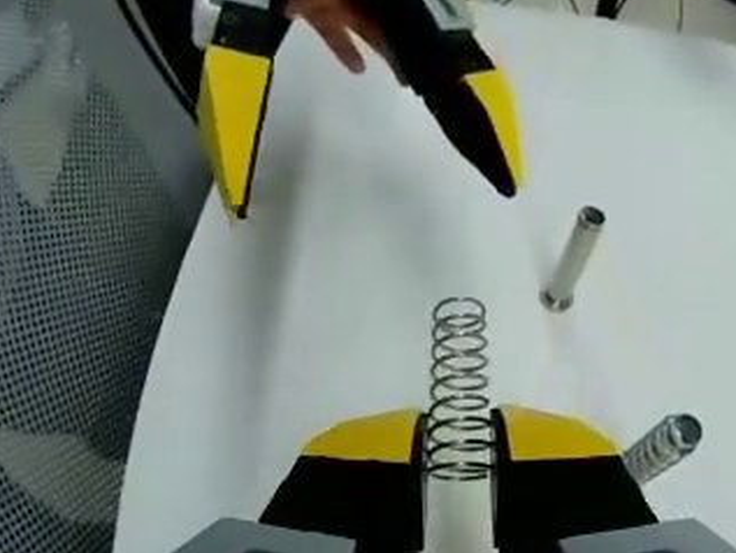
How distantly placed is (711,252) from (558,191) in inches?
4.21

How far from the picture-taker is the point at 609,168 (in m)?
0.30

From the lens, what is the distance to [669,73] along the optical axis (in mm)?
411

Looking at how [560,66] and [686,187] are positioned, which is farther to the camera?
[560,66]

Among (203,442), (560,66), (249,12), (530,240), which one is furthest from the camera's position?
(560,66)

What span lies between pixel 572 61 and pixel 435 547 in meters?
0.43

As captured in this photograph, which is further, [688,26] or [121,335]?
[688,26]

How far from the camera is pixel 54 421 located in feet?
0.64

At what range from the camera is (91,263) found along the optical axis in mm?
229

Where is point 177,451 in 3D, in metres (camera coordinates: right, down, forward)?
(-0.079, 0.073, 0.183)

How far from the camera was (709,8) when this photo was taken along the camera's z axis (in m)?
3.15

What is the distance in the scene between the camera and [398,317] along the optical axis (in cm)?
22.7

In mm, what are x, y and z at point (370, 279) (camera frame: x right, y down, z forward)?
(1, 2, 241)

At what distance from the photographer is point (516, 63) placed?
398 mm

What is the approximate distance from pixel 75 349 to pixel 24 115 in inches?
4.54

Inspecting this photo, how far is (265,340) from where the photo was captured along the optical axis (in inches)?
8.60

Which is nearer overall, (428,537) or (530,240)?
(428,537)

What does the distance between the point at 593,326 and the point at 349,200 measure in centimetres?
14.9

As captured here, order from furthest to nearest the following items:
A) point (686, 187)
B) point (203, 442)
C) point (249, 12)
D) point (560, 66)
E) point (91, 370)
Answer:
point (560, 66) > point (686, 187) > point (91, 370) > point (203, 442) > point (249, 12)

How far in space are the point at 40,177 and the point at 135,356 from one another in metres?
0.10

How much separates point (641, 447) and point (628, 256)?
0.445ft

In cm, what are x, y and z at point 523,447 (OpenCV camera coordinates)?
(3.0, 3.5, 9.2)

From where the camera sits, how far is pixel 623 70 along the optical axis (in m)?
0.40
